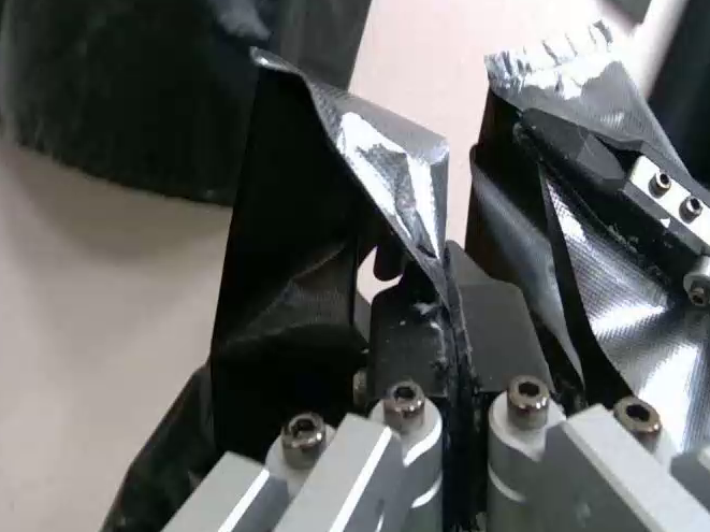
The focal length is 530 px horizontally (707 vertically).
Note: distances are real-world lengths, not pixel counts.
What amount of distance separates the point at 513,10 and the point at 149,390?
511mm

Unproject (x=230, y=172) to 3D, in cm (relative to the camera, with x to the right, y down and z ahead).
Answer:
(-8.5, -4.8, 36.7)

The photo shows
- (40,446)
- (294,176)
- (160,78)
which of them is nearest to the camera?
(294,176)

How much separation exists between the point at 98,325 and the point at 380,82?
1.013ft

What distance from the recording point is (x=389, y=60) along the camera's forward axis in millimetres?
530

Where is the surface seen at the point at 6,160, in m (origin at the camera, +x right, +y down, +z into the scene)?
(-0.238, -0.055, 0.374)

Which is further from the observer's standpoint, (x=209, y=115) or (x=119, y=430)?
(x=119, y=430)

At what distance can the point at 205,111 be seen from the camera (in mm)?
343

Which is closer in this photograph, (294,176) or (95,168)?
(294,176)

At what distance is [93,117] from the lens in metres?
0.331

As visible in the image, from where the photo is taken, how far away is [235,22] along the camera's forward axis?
33.3 centimetres

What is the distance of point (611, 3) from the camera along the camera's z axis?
727 millimetres

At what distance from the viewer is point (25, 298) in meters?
0.416

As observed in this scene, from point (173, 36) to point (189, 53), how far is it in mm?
12

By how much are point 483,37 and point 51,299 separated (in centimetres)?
47.7

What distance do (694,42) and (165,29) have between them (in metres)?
0.902

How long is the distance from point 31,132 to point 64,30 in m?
0.055

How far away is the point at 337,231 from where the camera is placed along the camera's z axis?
0.488 ft

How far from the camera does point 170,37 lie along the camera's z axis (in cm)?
32.2

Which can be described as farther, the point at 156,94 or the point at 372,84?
the point at 372,84

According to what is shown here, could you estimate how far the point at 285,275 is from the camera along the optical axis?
151 millimetres

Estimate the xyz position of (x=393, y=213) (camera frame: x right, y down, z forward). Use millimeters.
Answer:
(11, -10, 138)

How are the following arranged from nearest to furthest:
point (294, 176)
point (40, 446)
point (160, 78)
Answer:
1. point (294, 176)
2. point (160, 78)
3. point (40, 446)
